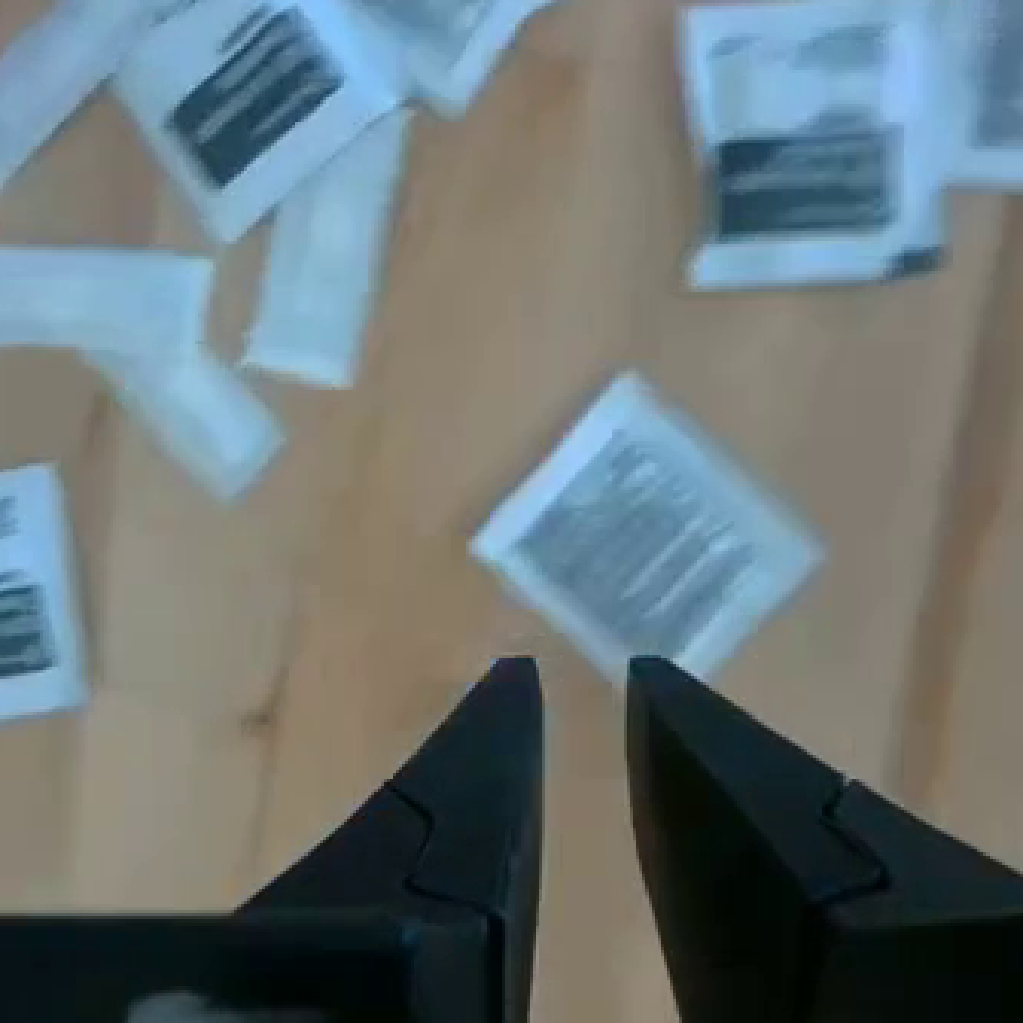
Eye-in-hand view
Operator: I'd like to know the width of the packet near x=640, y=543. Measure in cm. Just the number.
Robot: 5.6
